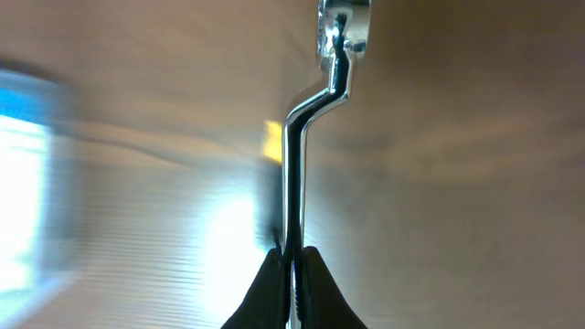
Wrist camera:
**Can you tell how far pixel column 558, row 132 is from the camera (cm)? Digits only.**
17.8

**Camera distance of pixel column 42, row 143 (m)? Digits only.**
0.211

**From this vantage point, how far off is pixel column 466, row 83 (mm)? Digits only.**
180

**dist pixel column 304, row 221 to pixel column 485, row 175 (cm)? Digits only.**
12.2

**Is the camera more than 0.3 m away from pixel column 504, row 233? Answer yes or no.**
no

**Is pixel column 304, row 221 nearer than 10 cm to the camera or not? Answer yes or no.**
no

